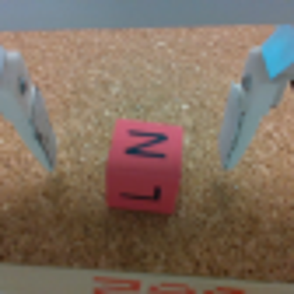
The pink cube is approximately 31 mm in width.
